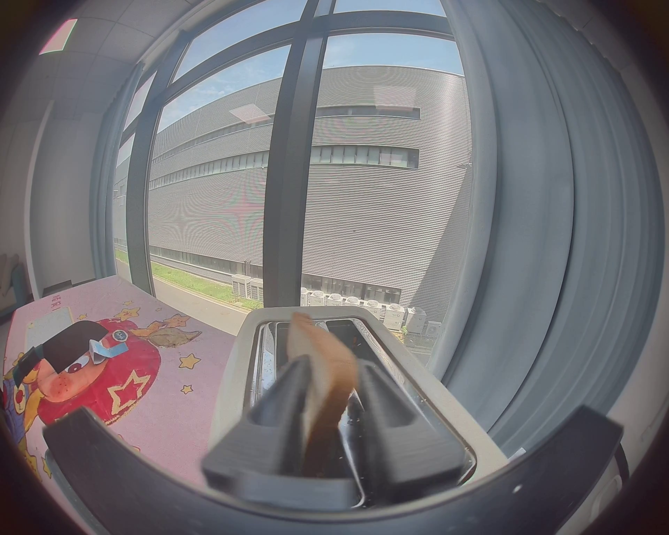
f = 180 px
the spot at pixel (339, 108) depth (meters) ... 0.45
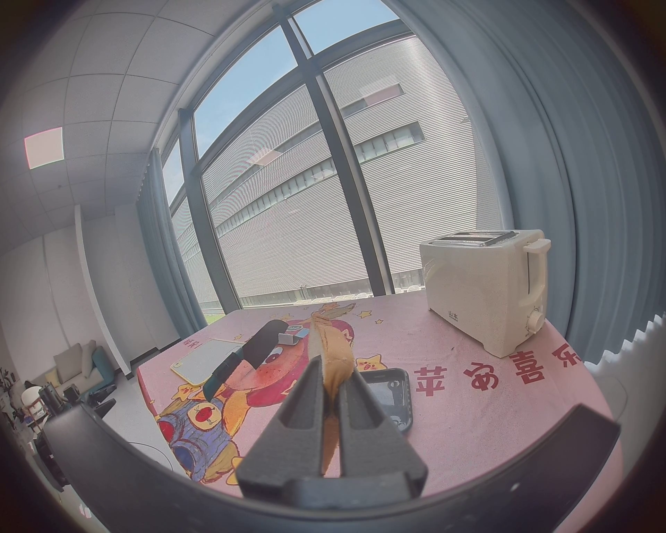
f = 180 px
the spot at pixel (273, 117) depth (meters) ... 0.80
